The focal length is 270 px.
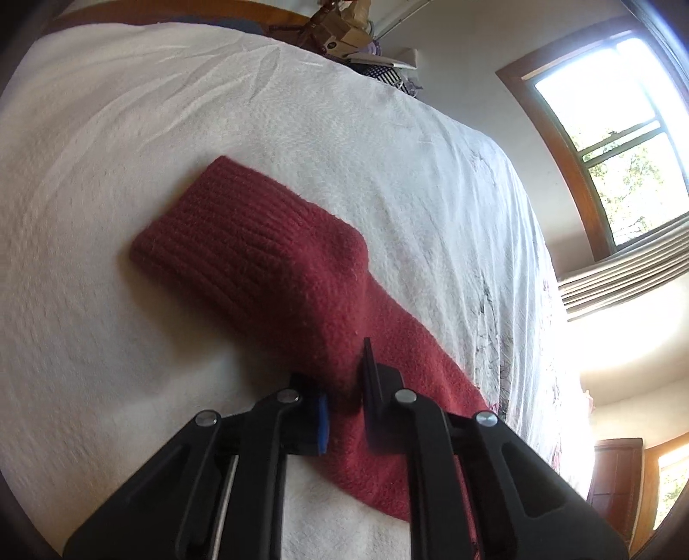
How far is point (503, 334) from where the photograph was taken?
377mm

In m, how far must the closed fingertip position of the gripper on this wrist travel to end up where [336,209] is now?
0.10

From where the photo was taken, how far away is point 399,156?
282mm

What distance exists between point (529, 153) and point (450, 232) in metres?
1.59

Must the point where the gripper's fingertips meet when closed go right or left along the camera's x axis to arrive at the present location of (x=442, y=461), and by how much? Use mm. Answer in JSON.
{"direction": "right", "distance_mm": 24}

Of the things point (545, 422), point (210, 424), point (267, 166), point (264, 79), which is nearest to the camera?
point (210, 424)

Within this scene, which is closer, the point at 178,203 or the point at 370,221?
the point at 178,203

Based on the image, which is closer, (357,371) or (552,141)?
(357,371)

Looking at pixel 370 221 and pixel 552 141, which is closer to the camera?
pixel 370 221

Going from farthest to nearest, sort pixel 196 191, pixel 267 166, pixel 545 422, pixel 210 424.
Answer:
pixel 545 422 > pixel 267 166 > pixel 196 191 > pixel 210 424

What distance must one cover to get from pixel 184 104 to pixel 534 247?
3.366 feet

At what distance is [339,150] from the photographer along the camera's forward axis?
20.4 centimetres

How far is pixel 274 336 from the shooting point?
0.10 meters

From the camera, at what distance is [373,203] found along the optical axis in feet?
0.68

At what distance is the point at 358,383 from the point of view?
9.9 centimetres

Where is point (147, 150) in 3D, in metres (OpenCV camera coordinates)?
(-0.104, -0.070, 0.096)

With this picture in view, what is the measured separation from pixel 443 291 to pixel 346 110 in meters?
0.22

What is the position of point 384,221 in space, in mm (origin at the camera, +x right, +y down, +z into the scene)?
(31, -50, 210)

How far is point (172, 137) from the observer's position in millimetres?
108

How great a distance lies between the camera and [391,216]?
0.22m

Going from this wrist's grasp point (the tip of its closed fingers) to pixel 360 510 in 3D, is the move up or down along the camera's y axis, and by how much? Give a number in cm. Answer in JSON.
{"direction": "down", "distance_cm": 10.1}

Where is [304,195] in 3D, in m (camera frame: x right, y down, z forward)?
(-0.027, -0.056, 0.161)

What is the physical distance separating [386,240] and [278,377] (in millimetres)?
133

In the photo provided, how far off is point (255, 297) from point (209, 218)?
4.0 cm

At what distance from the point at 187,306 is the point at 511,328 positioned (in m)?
0.47

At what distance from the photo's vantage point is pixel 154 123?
0.10 metres

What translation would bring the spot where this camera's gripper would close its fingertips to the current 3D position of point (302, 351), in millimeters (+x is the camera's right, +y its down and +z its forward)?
(-16, -10, -37)
